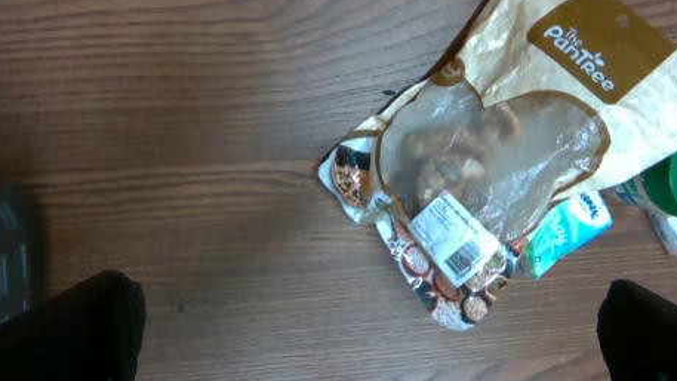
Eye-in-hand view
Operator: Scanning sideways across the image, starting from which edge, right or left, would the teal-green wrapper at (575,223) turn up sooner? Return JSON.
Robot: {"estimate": "right"}
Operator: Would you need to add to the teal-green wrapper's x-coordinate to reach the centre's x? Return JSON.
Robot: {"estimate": "no"}
